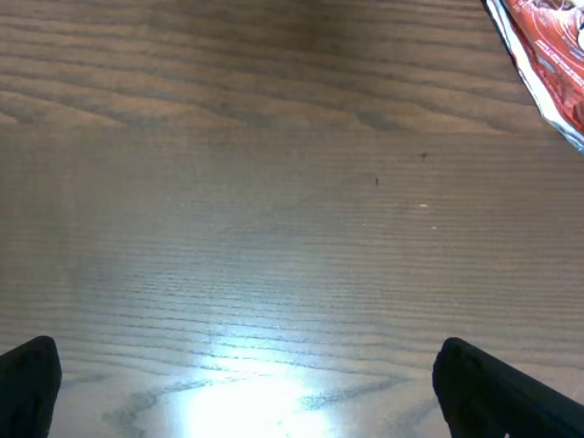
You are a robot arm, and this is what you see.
the orange-red chocolate snack wrapper at pixel (571,65) offset left or right of the fingertips (m)	0.227 right
approach-axis distance from the jaw tips to the orange-red chocolate snack wrapper at pixel (571,65) (m)	0.221
